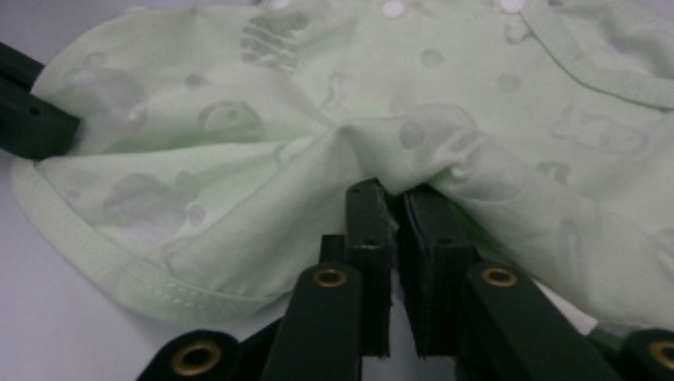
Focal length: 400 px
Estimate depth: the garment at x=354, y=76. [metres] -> 0.127 metres
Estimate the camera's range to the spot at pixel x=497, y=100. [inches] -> 4.5 inches
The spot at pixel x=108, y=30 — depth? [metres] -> 0.117 metres
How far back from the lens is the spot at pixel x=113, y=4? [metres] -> 0.193 metres
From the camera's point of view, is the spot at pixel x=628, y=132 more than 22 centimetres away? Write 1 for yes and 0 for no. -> 0
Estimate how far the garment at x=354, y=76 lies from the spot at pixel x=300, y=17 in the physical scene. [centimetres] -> 3.4 centimetres
